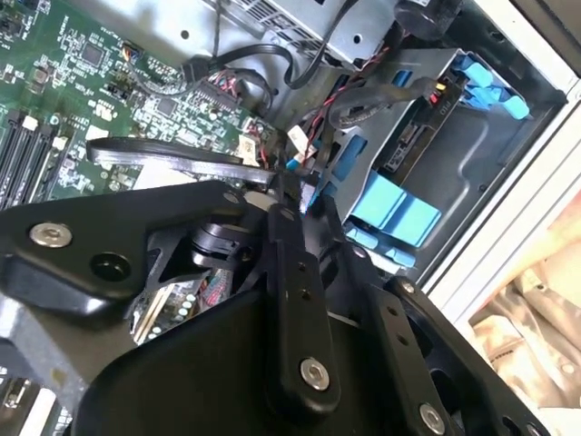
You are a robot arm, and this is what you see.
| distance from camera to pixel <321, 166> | 21.5 centimetres. |
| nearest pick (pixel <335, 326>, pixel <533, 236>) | Pixel <335, 326>. |
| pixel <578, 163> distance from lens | 43.1 centimetres. |
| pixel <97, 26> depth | 24.7 centimetres. |
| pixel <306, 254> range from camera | 9.8 centimetres. |
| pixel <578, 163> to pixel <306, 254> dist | 48.6 centimetres. |
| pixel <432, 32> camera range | 18.9 centimetres. |
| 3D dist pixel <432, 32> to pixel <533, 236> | 39.2 centimetres. |
